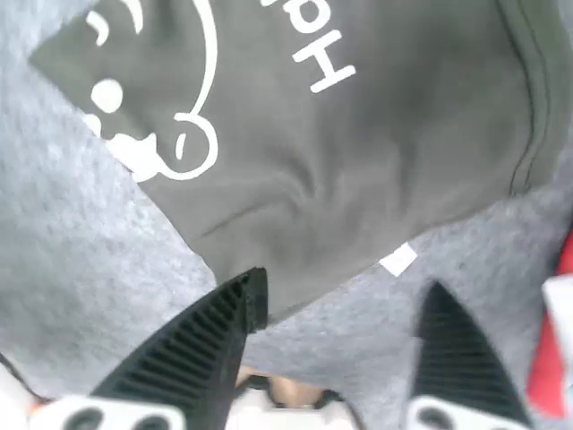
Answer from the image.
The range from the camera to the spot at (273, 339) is 0.25 meters.
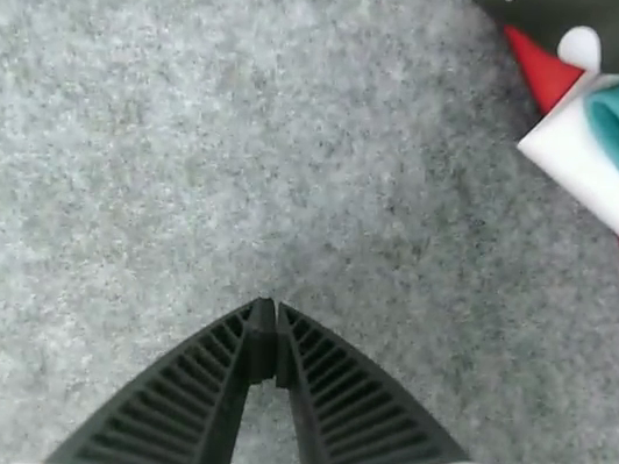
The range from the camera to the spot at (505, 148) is 0.14 meters.
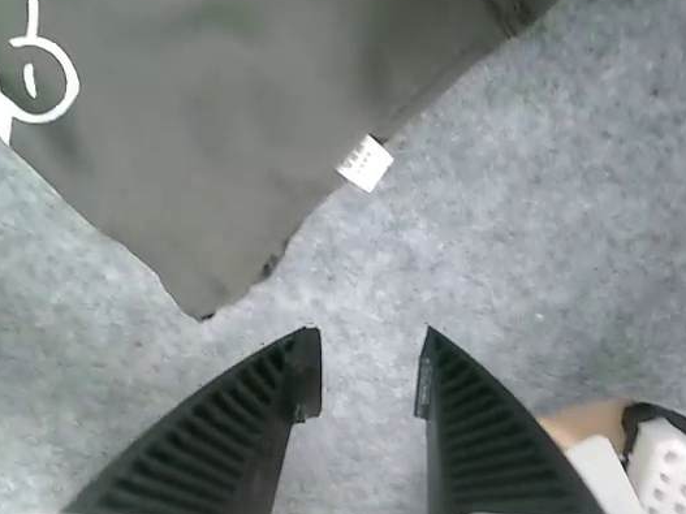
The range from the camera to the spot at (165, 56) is 0.21 meters.
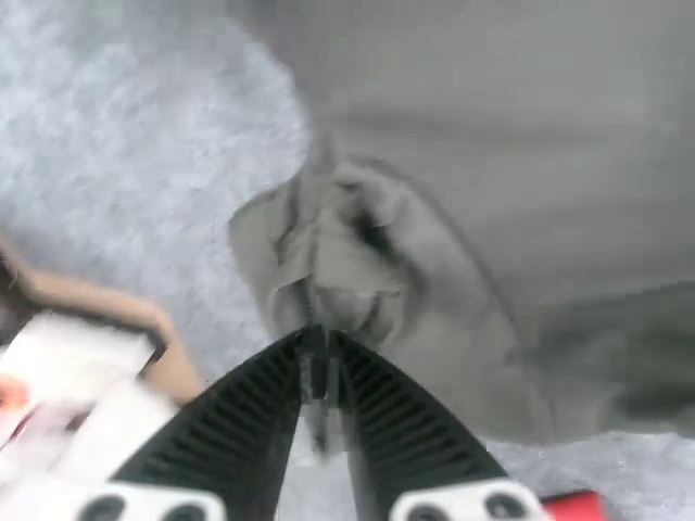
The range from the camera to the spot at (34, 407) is 0.23 meters.
